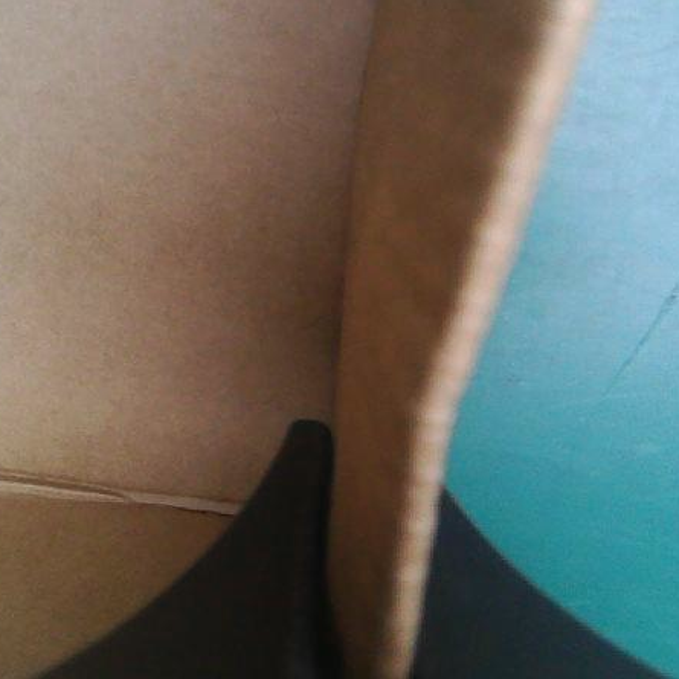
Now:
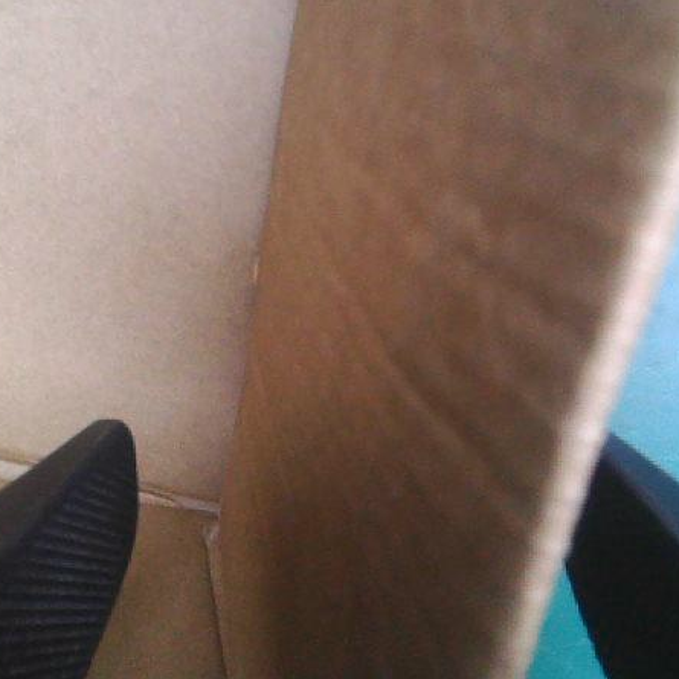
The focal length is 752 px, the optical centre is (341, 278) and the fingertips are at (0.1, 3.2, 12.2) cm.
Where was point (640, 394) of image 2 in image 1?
[528, 346]
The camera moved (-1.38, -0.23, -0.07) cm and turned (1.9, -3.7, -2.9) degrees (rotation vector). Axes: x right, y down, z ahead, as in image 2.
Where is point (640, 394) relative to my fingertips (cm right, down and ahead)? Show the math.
In image 1: (528, 346)
Lens distortion: small
Without the rotation = (528, 346) rotated by (-1.9, 3.7, 2.9) degrees = (577, 384)
Parallax in x = 577 - 640 = -63 px
Pixels from centre = 577 - 341 = 236 px
Depth = (focal length * move right - pixels from centre * move ahead) / parallax = (752 * (-1.38) - 236 * (-0.07)) / (-63) = (-1037.76 - (-16.52)) / (-63) = -1021.24 / (-63) = 16.2 cm
Right of the camera = (x - centre x) * depth / focal length = (640 - 341) * 16.2 / 752 = 6.4 cm
Down from the camera = (y - centre y) * depth / focal length = (394 - 278) * 16.2 / 752 = 2.5 cm
From the fingertips = (right, down, depth) - fingertips = (6.4, 2.5, 16.2) - (0.1, 3.2, 12.2) = (6.3, -0.7, 4.0) cm
Between the fingers? no
